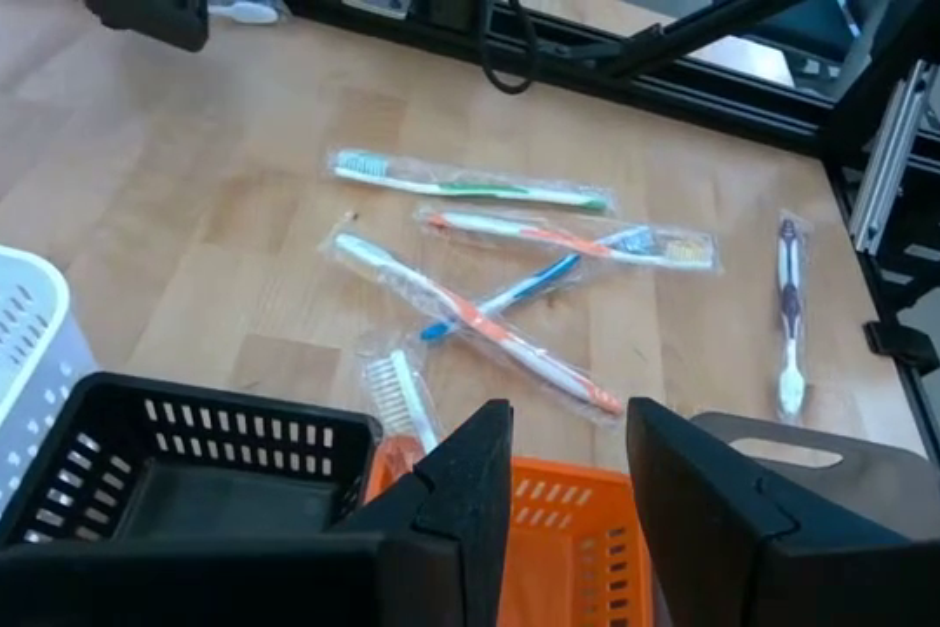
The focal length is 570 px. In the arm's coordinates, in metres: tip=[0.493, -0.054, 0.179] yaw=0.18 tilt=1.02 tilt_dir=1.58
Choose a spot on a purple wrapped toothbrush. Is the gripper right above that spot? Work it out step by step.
Purple wrapped toothbrush: pixel (789, 314)
Where the gripper would land: (432, 596)
Offset right in the image ≈ 0.224 m
Offset up in the image ≈ 0.182 m
Image right, in the arm's axes = (cos(yaw), sin(yaw)) = (cos(0.18), sin(0.18)) = (0.984, 0.179)
Image up, in the arm's axes = (-sin(yaw), cos(yaw)) = (-0.179, 0.984)
Move = offset right * image right + offset up * image up = 0.224 * (0.984, 0.179) + 0.182 * (-0.179, 0.984) = (0.188, 0.219) m
New position = tip + move = (0.493, -0.054) + (0.188, 0.219) = (0.681, 0.165) m
Length of the move = sqrt(0.188^2 + 0.219^2) = 0.289 m
Lined up (within 0.02 m)? 0.289 >= 0.02, so no
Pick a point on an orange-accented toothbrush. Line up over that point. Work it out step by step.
Orange-accented toothbrush: pixel (402, 399)
Where the gripper would land: (432, 596)
Offset right in the image ≈ -0.027 m
Offset up in the image ≈ 0.053 m
Image right, in the arm's axes = (cos(yaw), sin(yaw)) = (cos(0.18), sin(0.18)) = (0.984, 0.179)
Image up, in the arm's axes = (-sin(yaw), cos(yaw)) = (-0.179, 0.984)
Move = offset right * image right + offset up * image up = -0.027 * (0.984, 0.179) + 0.053 * (-0.179, 0.984) = (-0.036, 0.047) m
New position = tip + move = (0.493, -0.054) + (-0.036, 0.047) = (0.457, -0.007) m
Length of the move = sqrt((-0.036)^2 + 0.047^2) = 0.059 m
Lined up before the move (within 0.02 m)? 0.059 >= 0.02, so no
